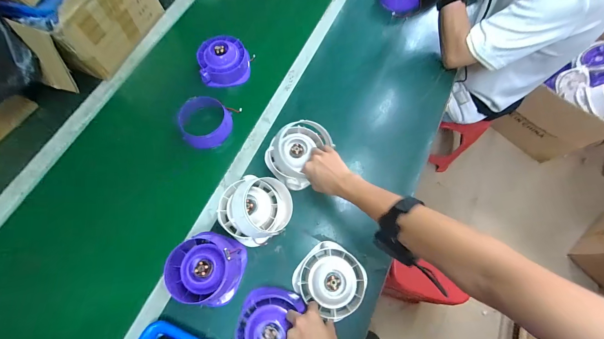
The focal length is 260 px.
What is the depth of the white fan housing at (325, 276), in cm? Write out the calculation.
Endpoints: (304, 258), (359, 306)
Real size ≈ 15.1 cm
Size in the image = √((359 − 304)² + (306 − 258)²) = 73 px
Distance from the camera = focal length × real size ÷ size in the image = 260 × 15.1 ÷ 73 = 53.8 cm
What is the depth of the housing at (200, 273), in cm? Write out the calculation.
Endpoints: (163, 268), (245, 268)
Real size ≈ 16.3 cm
Size in the image = 245 − 163 = 82 px
Distance from the camera = focal length × real size ÷ size in the image = 260 × 16.3 ÷ 82 = 51.7 cm
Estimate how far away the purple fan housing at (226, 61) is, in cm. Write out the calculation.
Endpoints: (196, 60), (251, 60)
Real size ≈ 15.0 cm
Size in the image = 251 − 196 = 55 px
Distance from the camera = focal length × real size ÷ size in the image = 260 × 15.0 ÷ 55 = 70.9 cm
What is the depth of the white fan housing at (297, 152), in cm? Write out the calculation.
Endpoints: (316, 122), (279, 180)
Real size ≈ 15.9 cm
Size in the image = √((316 − 279)² + (180 − 122)²) = 69 px
Distance from the camera = focal length × real size ÷ size in the image = 260 × 15.9 ÷ 69 = 59.9 cm
